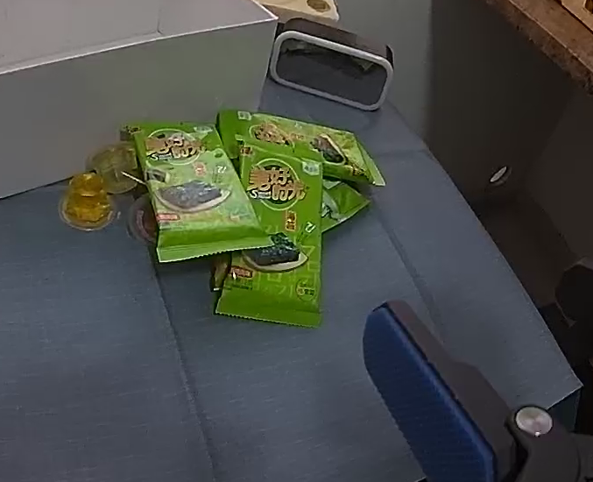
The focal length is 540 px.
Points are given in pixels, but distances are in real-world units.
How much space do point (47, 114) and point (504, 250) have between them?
1.395m

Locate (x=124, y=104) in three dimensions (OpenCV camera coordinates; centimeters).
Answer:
(-13.8, -11.0, 41.1)

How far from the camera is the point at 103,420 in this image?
0.308m

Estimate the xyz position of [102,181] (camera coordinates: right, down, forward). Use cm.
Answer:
(-15.1, -4.5, 40.1)

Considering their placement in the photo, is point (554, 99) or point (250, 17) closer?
point (250, 17)

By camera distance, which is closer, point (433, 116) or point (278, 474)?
point (278, 474)

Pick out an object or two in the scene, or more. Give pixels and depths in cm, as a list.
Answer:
- box (95,70): 36.6 cm
- jelly cup (88,202): 39.4 cm

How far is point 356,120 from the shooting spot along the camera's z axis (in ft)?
1.947

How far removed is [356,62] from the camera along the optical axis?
571 millimetres

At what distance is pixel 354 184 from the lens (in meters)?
0.516

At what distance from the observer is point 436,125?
46.65 inches

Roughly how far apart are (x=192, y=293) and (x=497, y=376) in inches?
10.09

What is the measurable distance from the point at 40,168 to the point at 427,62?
0.842 m

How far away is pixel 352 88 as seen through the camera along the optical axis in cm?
59.4

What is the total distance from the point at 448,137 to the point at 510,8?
52.3 centimetres

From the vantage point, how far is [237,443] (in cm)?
32.7

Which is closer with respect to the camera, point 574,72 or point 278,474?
point 278,474

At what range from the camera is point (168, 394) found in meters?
0.334
